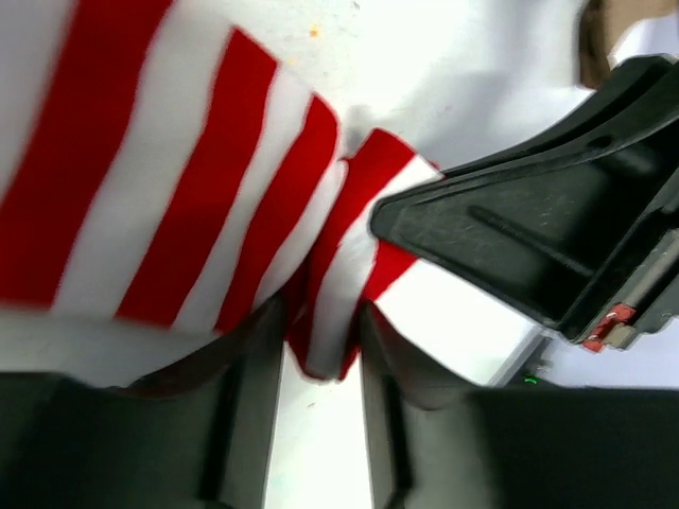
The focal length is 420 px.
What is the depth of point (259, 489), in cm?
9.7
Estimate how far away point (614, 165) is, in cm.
13.7
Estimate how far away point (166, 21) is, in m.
0.099
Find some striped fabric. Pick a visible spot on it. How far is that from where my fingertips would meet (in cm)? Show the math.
Where the fingertips would meet: at (321, 306), depth ≈ 14.9 cm
Striped fabric: at (175, 174), depth ≈ 11.1 cm
Forward = object depth - fingertip depth = 11.1 - 14.9 = -3.8 cm
Right of the fingertips ≈ -3.8 cm
Down from the fingertips ≈ -4.0 cm
Distance = √(forward² + right² + down²) = √((-3.8)² + (-3.8)² + (-4.0)²) = 6.7 cm
